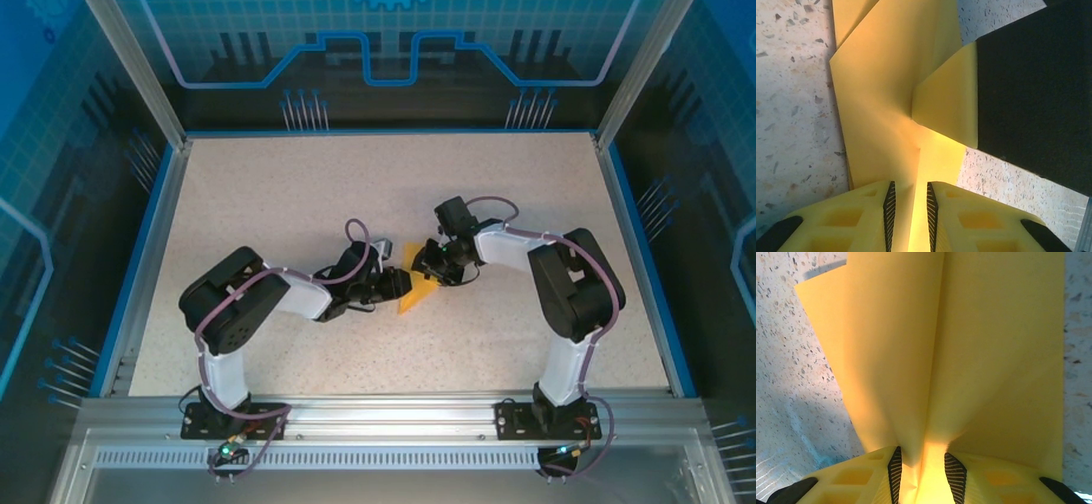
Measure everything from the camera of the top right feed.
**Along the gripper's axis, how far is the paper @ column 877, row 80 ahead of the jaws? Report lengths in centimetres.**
about 2.7 centimeters

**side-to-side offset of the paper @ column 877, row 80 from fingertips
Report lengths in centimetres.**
left 1.5 centimeters

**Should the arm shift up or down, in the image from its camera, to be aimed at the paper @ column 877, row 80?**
up

